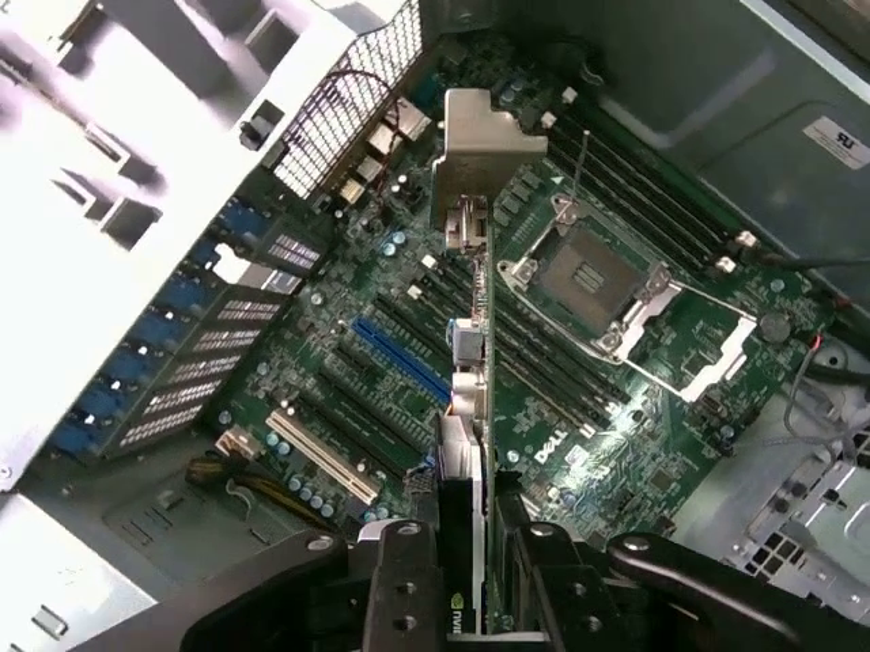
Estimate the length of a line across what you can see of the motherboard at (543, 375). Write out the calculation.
Real size ≈ 30.4 cm
Endpoints: (322, 201), (691, 491)
Apparent size = √((691 - 322)² + (491 - 201)²) = 469 px
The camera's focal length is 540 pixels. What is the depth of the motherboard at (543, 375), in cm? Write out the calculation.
Distance = focal length · real size / apparent size = 540 · 30.4 / 469 = 35.0 cm
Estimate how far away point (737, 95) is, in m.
0.260
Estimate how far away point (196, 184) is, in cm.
20.5
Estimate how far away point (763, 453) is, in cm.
36.2
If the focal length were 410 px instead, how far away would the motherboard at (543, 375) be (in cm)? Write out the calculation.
Distance = focal length · real size / apparent size = 410 · 30.4 / 469 = 26.6 cm
